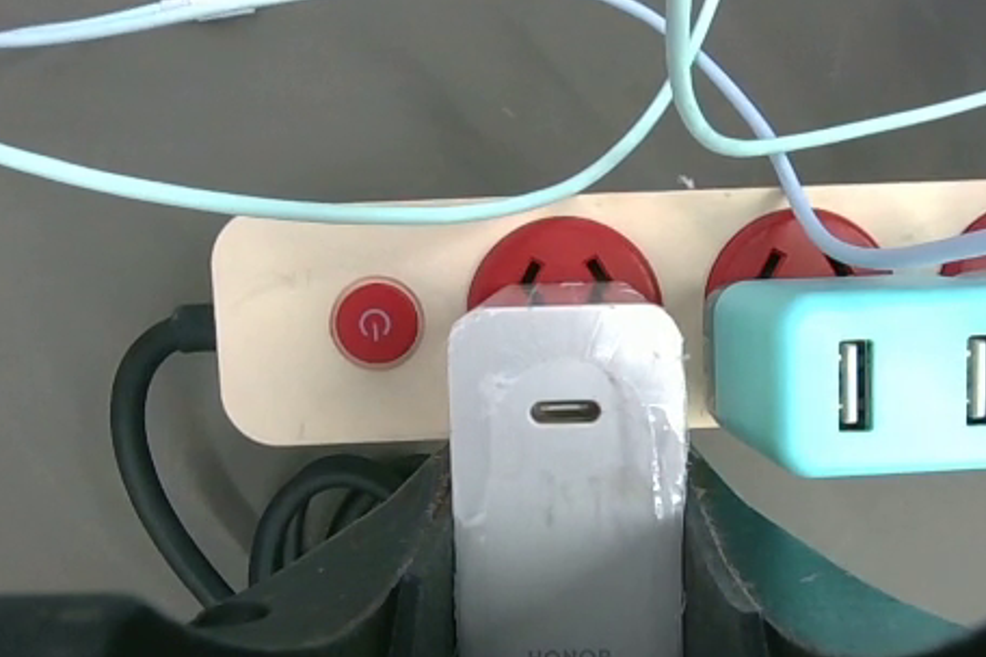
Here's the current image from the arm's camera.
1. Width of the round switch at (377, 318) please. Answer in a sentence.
For the round switch at (377, 318), the width is 1.6 cm.
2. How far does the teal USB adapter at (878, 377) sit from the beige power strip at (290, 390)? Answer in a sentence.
The teal USB adapter at (878, 377) lies at a distance from the beige power strip at (290, 390) of about 10.2 cm.
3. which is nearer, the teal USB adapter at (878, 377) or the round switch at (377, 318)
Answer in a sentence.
Of the teal USB adapter at (878, 377) and the round switch at (377, 318), the camera is closer to the teal USB adapter.
